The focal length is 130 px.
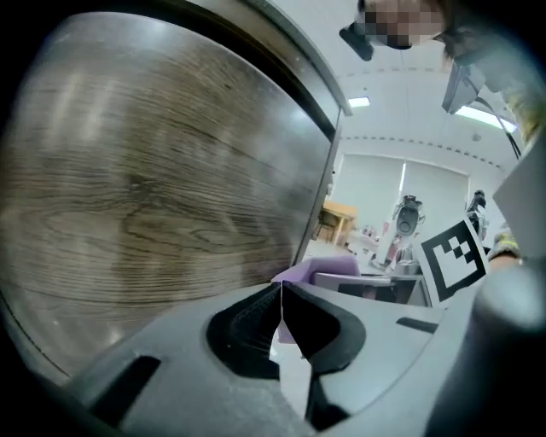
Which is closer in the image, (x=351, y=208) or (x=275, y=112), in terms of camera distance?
(x=275, y=112)

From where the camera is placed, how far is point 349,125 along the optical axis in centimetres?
246.1

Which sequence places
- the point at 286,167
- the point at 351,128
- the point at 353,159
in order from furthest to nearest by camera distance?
the point at 353,159 > the point at 351,128 > the point at 286,167

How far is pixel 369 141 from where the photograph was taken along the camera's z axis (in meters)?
2.655

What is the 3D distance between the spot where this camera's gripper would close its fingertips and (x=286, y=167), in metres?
0.103

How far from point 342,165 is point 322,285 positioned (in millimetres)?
3981

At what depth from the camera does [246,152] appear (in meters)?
0.088

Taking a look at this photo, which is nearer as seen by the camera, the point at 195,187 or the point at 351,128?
the point at 195,187

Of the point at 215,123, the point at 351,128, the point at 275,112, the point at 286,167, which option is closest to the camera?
the point at 215,123

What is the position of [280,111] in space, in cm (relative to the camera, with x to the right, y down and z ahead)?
(0.2, -9.4, 9.4)

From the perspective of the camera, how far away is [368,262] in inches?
76.93

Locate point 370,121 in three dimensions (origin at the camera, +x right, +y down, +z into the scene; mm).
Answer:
(1998, -2104, 2029)

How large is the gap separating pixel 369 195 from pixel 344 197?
0.668 meters

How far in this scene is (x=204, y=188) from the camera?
0.077 metres

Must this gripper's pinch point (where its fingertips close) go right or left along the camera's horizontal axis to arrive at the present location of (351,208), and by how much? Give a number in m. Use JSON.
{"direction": "right", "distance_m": 1.761}

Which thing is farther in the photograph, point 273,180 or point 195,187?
point 273,180

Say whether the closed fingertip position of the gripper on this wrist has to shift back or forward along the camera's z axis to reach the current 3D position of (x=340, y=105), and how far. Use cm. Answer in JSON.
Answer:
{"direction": "forward", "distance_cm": 3.7}

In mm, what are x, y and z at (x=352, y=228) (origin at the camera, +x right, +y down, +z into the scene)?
(1920, 237, 3047)

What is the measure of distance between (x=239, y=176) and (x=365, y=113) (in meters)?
3.308

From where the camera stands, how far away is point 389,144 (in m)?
2.329

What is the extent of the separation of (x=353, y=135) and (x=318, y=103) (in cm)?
389.3

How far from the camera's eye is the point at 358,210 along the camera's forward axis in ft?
9.758

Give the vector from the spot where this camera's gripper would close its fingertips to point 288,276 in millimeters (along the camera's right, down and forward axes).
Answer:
(6, 22, 51)

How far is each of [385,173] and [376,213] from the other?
3.398ft

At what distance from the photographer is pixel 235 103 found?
69 millimetres

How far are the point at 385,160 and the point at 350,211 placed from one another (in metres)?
1.643

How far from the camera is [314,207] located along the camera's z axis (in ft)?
0.572
